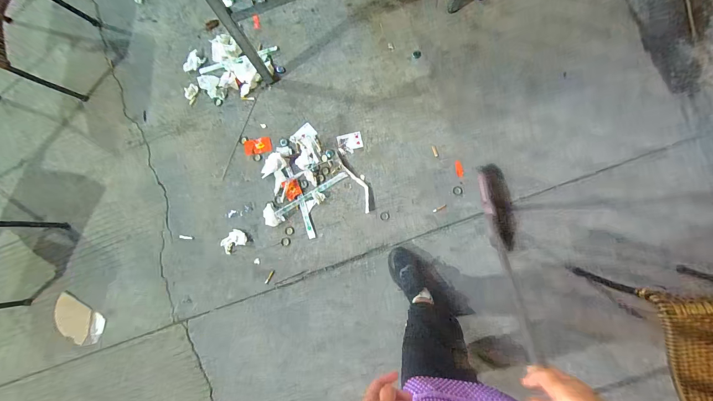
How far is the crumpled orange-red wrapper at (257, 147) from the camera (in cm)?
113.1
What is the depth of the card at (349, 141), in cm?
112.0
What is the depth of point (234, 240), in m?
1.096
